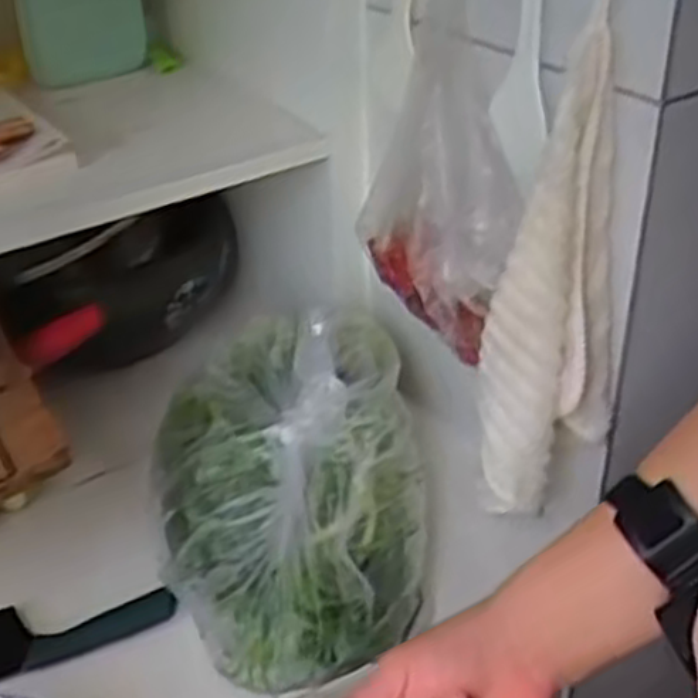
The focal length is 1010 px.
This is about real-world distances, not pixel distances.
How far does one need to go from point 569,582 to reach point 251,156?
0.511 metres

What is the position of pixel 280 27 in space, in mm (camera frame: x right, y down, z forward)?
(-59, -276, 870)

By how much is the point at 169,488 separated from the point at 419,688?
0.372 metres

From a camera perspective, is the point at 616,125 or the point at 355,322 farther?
the point at 355,322

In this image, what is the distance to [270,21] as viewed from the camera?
92.0cm

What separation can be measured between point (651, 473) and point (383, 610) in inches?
10.08

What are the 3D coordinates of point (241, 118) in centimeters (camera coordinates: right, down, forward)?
(-9.7, -20.8, 91.1)

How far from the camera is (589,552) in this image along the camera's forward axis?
1.778 feet

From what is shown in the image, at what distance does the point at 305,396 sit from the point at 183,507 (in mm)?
137

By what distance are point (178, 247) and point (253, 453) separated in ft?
1.014

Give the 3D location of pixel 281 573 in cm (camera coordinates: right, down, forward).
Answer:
(-4.7, 15.7, 70.3)

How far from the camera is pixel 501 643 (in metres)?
0.526

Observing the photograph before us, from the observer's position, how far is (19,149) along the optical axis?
893mm

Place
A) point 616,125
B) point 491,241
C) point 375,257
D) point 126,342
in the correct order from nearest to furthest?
1. point 616,125
2. point 491,241
3. point 375,257
4. point 126,342

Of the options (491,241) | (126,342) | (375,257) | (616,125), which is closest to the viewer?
(616,125)

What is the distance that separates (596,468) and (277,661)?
0.944ft

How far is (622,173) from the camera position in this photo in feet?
2.237

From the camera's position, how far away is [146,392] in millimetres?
1130

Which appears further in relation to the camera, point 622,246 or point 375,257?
point 375,257

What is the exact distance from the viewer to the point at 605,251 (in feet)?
2.303

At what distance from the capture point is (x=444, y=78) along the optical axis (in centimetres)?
78.8

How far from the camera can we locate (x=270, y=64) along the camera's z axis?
0.921 meters

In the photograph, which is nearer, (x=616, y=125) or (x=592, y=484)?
(x=616, y=125)
